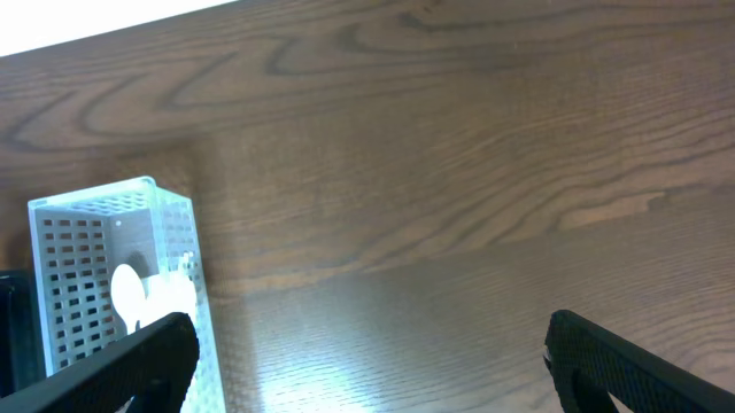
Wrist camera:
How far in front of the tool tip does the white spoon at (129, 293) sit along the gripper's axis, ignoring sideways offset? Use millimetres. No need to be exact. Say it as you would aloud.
Two hundred fifty-six millimetres.

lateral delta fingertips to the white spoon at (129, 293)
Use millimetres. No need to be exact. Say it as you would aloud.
Left: two hundred sixty millimetres.

